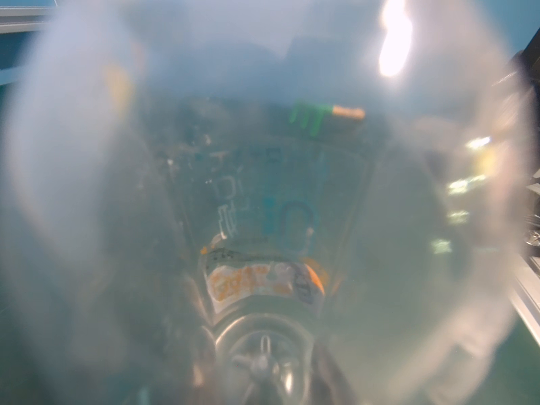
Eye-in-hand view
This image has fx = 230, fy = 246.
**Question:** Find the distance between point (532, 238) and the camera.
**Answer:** 204 millimeters

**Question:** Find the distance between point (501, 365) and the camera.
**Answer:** 137 millimeters

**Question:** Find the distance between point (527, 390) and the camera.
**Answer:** 128 millimeters

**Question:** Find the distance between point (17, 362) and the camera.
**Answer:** 111 millimeters

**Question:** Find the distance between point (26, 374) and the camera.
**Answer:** 108 millimeters

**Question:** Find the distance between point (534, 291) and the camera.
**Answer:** 181 millimeters

